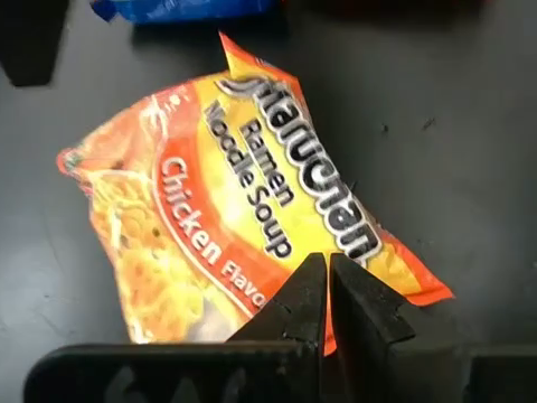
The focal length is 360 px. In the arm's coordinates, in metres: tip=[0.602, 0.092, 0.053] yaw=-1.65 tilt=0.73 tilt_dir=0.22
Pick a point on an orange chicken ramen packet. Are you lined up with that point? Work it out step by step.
Orange chicken ramen packet: pixel (235, 191)
Spot straight below the gripper: (345, 286)
Error right in the picture ≈ -0.033 m
Error up in the picture ≈ 0.028 m
Picture right, in the arm's axes = (cos(yaw), sin(yaw)) = (cos(-1.65), sin(-1.65)) = (-0.079, -0.997)
Picture up, in the arm's axes = (-sin(yaw), cos(yaw)) = (0.997, -0.079)
Move = error right * picture right + error up * picture up = -0.033 * (-0.079, -0.997) + 0.028 * (0.997, -0.079) = (0.031, 0.031) m
Goal = tip + move = (0.602, 0.092) + (0.031, 0.031) = (0.633, 0.123) m
Length of the move = sqrt(0.031^2 + 0.031^2) = 0.044 m
Lined up (within 0.02 m)? 0.044 >= 0.02, so no
